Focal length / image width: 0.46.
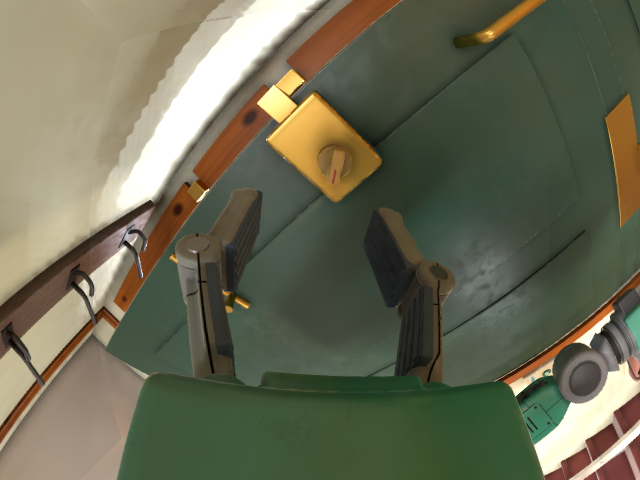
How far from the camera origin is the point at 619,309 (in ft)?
0.754

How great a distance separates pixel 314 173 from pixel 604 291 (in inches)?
30.88

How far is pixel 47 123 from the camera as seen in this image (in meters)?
0.130

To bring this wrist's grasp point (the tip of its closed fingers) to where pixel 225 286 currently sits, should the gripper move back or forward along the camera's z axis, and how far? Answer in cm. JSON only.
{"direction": "back", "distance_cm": 2.5}

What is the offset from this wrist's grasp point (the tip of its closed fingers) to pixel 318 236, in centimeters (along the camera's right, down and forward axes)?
(0.0, -0.1, 23.4)

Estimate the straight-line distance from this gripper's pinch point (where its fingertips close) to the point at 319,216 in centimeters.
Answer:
21.9

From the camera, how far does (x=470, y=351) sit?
1.780 ft

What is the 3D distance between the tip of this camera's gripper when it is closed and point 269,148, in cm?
20.5

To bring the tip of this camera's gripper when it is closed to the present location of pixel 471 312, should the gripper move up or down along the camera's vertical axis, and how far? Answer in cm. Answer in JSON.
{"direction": "down", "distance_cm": 13.5}

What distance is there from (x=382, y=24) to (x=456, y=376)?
2.347 feet

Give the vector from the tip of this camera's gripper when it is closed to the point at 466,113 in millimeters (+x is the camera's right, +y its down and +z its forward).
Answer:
(163, -135, 146)

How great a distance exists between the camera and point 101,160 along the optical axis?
0.781 ft

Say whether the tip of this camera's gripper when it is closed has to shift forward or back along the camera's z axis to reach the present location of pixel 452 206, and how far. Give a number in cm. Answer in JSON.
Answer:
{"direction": "forward", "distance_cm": 21.4}

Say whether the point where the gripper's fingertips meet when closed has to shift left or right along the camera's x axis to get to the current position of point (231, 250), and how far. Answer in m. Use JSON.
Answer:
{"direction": "left", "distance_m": 0.027}

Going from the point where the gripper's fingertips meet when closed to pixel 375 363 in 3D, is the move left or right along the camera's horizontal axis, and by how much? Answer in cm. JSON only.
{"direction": "right", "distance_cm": 11.4}

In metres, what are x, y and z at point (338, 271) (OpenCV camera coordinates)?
(0.025, 0.043, 0.395)

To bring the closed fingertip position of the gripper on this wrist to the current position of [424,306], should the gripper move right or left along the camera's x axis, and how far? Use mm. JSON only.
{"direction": "right", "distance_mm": 34}

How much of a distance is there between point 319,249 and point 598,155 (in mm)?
464

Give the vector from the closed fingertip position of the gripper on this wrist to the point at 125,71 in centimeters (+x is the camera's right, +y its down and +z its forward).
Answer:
(-15.2, -13.0, 4.2)

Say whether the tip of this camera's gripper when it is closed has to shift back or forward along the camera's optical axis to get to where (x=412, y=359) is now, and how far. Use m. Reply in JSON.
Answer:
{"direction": "back", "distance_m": 0.054}
